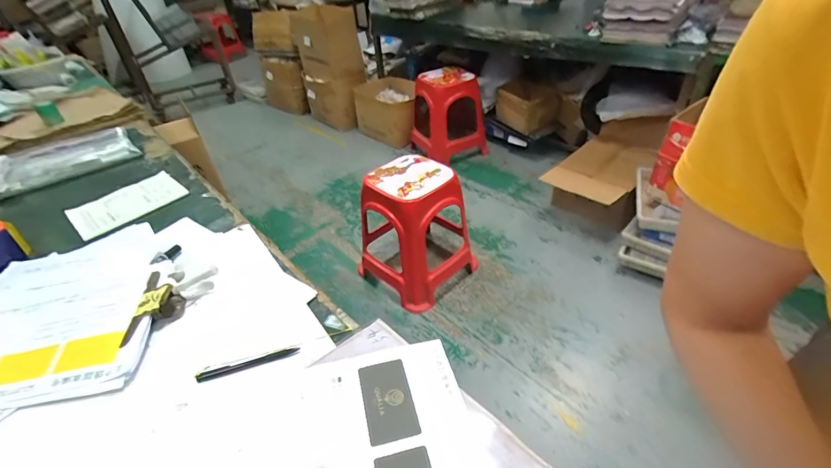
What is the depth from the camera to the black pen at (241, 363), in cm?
55.2
